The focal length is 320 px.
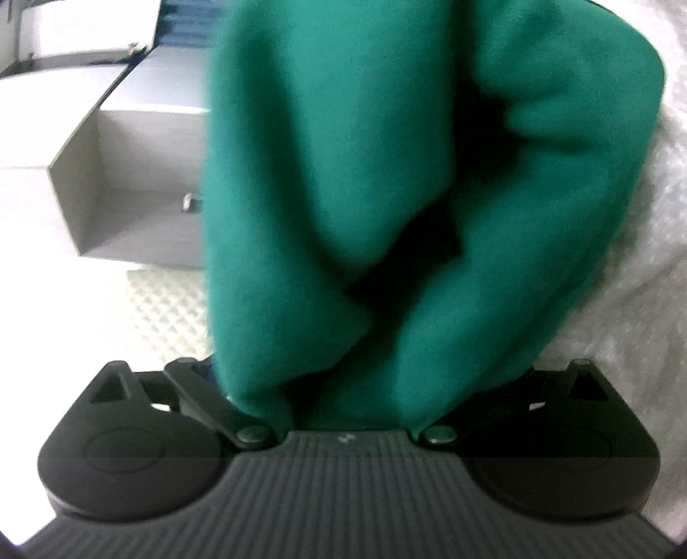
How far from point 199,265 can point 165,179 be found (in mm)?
495

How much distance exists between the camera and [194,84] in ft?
4.02

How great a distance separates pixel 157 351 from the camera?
95.7 centimetres

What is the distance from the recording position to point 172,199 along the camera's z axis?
4.629 feet

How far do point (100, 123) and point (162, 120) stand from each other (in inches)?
12.39

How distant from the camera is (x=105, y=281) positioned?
1106 mm

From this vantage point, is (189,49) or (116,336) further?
(189,49)

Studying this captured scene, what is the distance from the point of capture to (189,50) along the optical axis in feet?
4.78

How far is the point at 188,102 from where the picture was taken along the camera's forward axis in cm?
112.3

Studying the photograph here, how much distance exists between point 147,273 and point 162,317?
21.6 cm

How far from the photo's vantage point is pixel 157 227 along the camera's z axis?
4.248 feet

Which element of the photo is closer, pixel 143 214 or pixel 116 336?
pixel 116 336

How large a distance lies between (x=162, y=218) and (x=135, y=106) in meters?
0.56

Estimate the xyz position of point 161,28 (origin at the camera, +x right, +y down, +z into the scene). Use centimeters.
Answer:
(-116.7, -150.3, 129.7)

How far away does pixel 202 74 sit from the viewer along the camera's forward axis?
51.41 inches

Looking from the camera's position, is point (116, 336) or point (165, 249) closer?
point (116, 336)

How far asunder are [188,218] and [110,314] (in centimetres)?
59.5

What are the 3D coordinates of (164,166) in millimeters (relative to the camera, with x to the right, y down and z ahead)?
(-864, -481, 1267)

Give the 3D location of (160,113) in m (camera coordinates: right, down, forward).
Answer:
(-0.791, -0.653, 1.059)

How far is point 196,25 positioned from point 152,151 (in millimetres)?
996

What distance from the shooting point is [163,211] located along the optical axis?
1.36 metres
